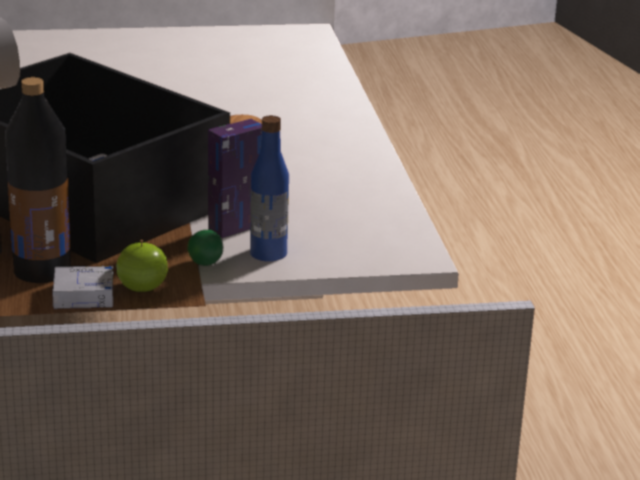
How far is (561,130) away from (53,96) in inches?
95.14

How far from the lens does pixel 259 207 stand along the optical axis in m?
2.390

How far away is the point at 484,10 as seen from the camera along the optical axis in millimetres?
5644

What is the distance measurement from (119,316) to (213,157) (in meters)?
1.310

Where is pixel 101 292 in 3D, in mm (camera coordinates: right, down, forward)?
(-323, 78, 2266)

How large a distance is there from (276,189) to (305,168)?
0.387 m

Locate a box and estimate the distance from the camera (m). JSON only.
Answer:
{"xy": [231, 175], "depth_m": 2.455}

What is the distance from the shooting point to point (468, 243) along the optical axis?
4.096m

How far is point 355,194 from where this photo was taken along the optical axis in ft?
8.738

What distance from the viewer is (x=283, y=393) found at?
2057 millimetres

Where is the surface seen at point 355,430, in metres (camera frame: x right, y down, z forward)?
(0.049, 0.261, 2.103)

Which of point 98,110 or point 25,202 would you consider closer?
point 25,202

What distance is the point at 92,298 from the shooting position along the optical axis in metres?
2.269

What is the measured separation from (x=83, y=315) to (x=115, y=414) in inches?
66.15

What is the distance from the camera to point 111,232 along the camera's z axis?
2404 mm

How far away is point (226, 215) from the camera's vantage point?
248.1cm

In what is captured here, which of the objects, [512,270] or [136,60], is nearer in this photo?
[136,60]

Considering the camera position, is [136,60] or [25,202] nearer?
[25,202]
